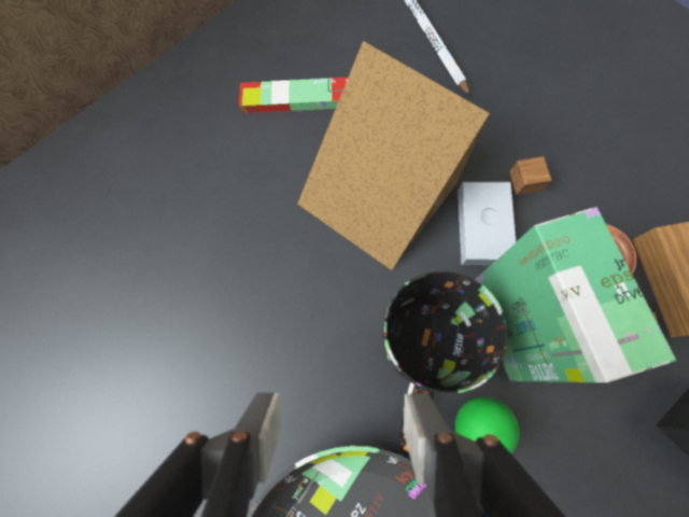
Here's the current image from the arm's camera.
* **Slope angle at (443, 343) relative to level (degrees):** 0
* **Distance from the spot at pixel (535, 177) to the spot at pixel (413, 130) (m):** 0.12
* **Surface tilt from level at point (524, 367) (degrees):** 90
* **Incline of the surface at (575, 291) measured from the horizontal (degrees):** 0
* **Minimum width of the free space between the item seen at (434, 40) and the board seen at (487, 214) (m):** 0.10
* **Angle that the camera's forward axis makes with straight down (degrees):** 16
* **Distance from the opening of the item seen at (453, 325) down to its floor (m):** 0.08
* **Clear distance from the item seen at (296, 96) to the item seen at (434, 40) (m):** 0.07
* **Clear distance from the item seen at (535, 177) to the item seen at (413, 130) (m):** 0.05
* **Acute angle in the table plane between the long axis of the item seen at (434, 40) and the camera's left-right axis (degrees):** 67
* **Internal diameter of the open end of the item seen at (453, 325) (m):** 0.07
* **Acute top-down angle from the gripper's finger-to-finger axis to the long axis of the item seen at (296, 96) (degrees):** 2
